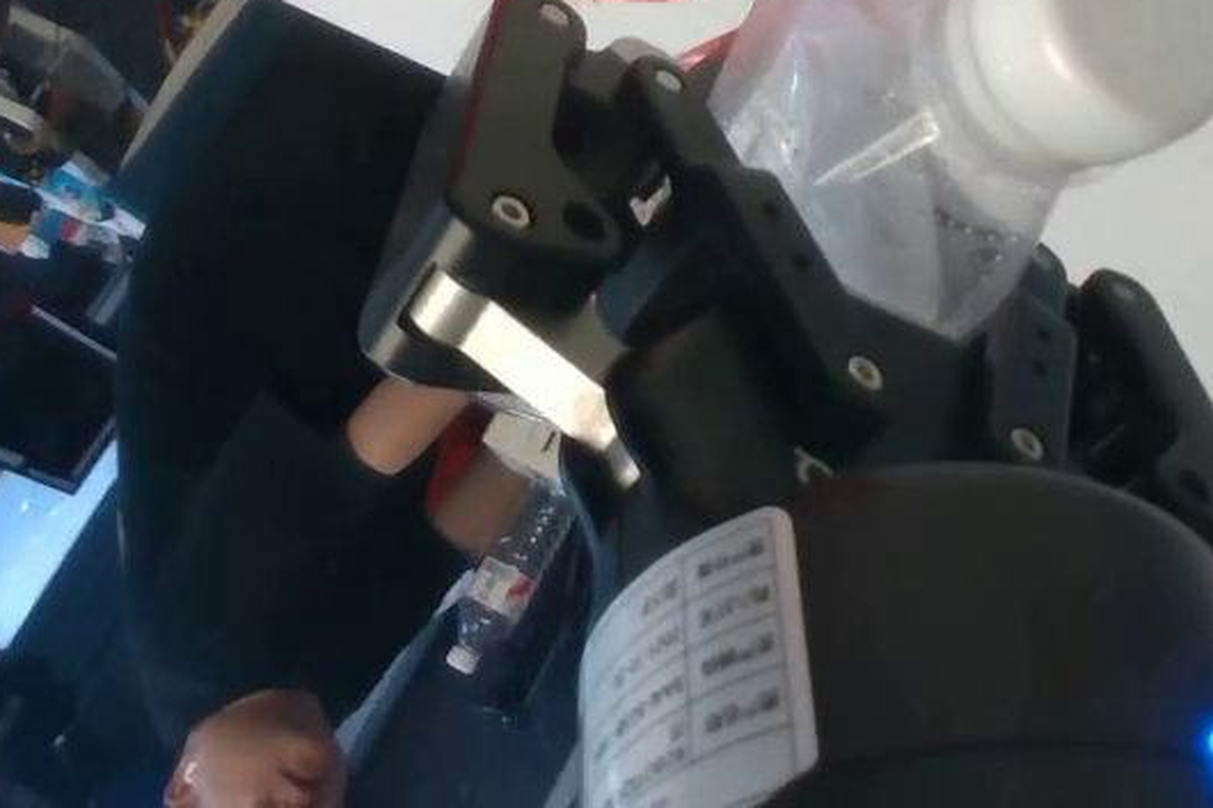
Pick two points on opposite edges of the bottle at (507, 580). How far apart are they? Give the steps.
Real span ≈ 6.4 cm
Opposite edges: (481, 565), (531, 593)
Apparent span = √((531 - 481)² + (593 - 565)²) = 57 px
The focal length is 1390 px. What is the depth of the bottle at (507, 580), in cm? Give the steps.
Distance from the camera = focal length × real span / apparent span = 1390 × 6.4 / 57 = 156.1 cm
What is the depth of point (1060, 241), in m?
0.56
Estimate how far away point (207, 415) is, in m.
1.60
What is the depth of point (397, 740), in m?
4.60
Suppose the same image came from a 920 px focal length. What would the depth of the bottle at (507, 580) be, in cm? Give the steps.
Distance from the camera = focal length × real span / apparent span = 920 × 6.4 / 57 = 103.3 cm
